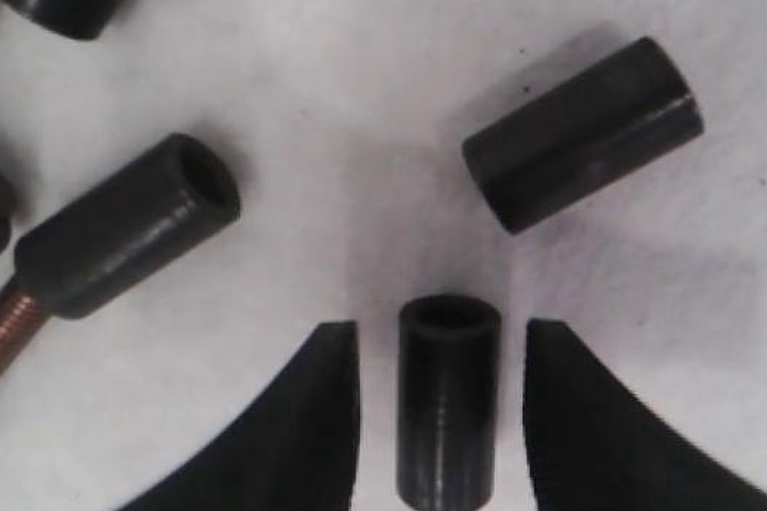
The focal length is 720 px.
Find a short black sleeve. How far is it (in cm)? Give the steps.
Location: (450, 420)
Endpoints: (398, 405), (497, 406)
Size in pixels = √((497 - 398)² + (406 - 405)²) = 99 px
Physical size ≈ 1.7 cm
Depth = focal length × physical size / size in pixels = 720 × 1.7 / 99 = 12.4 cm
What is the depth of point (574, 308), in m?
0.132
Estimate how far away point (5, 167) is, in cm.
13.4
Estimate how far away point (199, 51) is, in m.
0.127
